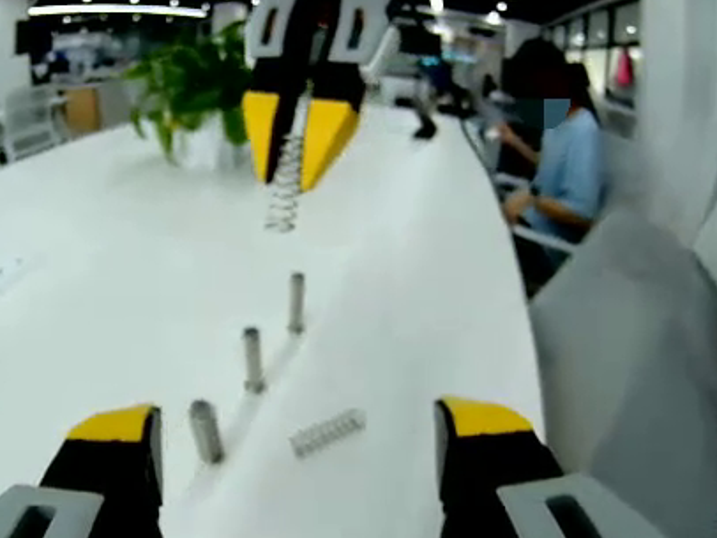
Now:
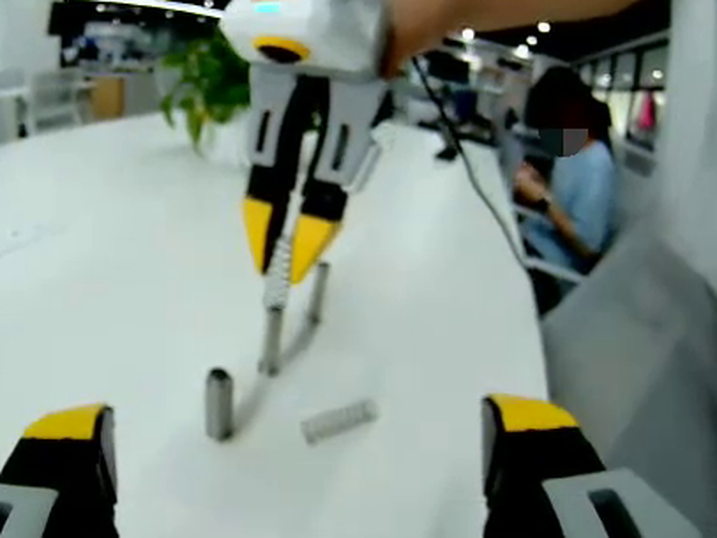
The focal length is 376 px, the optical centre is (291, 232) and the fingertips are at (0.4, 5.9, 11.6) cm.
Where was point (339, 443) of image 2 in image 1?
[329, 456]
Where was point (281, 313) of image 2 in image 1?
[256, 335]
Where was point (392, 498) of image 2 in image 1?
[384, 507]
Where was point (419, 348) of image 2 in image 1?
[406, 348]
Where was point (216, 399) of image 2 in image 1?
[202, 427]
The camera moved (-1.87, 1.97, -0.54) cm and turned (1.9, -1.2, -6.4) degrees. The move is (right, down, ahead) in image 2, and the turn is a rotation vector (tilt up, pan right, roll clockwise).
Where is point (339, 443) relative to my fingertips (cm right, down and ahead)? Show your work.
Match in image 1: (329, 456)
Lens distortion: too large to triangulate
Depth ≈ 21.4 cm
Right of the camera ≈ 3.1 cm
Down from the camera ≈ 13.7 cm
From the fingertips = (right, down, depth) - fingertips = (3.1, 13.7, 21.4) - (0.4, 5.9, 11.6) = (2.7, 7.8, 9.8) cm
Is that point where the fingertips would close? no
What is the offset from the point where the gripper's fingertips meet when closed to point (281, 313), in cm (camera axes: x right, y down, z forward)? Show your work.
Match in image 1: (256, 335)
Lens distortion: too large to triangulate
Depth ≈ 24.5 cm
Right of the camera = (x - centre x) × depth / focal length = (281 - 291) × 24.5 / 376 = -0.7 cm
Down from the camera = (y - centre y) × depth / focal length = (313 - 232) × 24.5 / 376 = 5.3 cm
From the fingertips = (right, down, depth) - fingertips = (-0.7, 5.3, 24.5) - (0.4, 5.9, 11.6) = (-1.1, -0.6, 12.9) cm
Is that point where the fingertips would close? no
